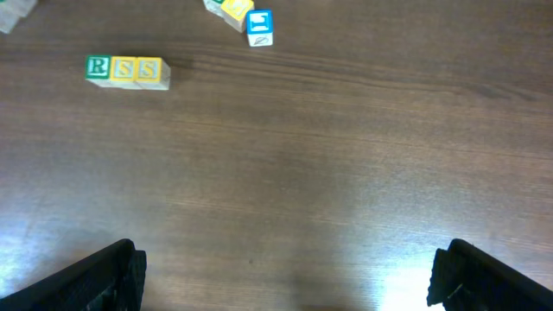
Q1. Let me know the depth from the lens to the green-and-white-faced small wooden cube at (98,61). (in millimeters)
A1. 338mm.

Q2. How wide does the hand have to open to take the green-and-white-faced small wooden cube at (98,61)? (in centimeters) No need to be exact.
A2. 3cm.

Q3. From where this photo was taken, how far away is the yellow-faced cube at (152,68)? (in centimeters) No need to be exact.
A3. 34cm.

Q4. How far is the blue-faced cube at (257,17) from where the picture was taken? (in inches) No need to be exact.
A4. 13in.

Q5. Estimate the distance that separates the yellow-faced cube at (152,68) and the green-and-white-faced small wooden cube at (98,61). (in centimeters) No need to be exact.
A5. 7cm.

